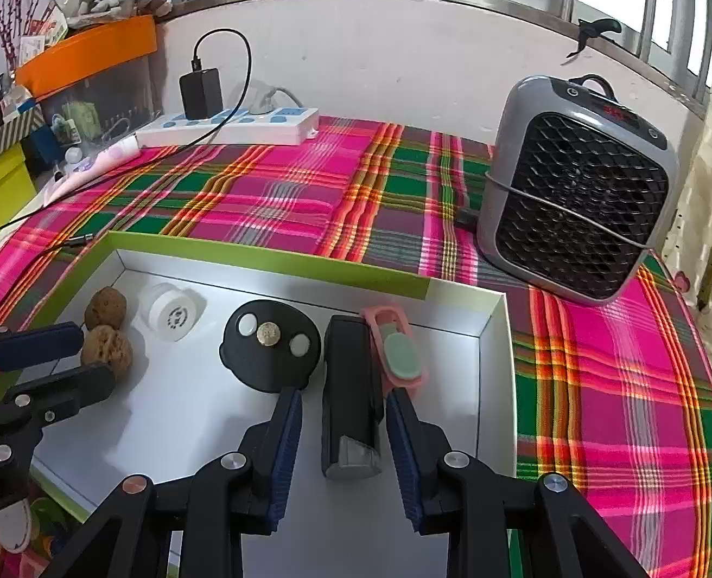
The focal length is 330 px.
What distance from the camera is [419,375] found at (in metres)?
0.132

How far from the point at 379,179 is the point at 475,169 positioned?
0.382 feet

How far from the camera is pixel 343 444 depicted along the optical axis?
4.10 inches

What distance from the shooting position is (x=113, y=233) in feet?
0.565

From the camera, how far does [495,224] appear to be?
18.7 cm

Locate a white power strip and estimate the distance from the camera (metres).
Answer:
(229, 126), 0.339 metres

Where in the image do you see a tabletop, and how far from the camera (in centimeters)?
[288, 193], 26.3 centimeters

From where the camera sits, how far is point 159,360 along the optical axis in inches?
5.91

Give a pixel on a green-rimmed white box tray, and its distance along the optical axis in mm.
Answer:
(288, 261), 162 mm

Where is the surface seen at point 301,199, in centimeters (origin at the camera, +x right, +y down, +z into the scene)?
(-4.3, -7.2, 25.7)

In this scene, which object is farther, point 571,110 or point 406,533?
point 571,110

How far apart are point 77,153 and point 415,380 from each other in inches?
23.36

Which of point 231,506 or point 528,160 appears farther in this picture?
point 528,160

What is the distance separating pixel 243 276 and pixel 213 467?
120 mm

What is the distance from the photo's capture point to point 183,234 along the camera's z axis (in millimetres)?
224

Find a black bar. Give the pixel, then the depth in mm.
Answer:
[351, 393], 119 mm

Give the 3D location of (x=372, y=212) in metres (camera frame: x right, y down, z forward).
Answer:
(0.012, -0.059, 0.251)

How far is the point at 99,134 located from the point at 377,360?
1.855 ft

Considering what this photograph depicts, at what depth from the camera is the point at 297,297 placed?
175mm

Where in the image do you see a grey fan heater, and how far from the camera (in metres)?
(582, 188), 0.145 metres

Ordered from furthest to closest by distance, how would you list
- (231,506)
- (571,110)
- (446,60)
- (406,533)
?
(446,60)
(571,110)
(406,533)
(231,506)

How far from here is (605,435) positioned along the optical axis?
0.131 metres
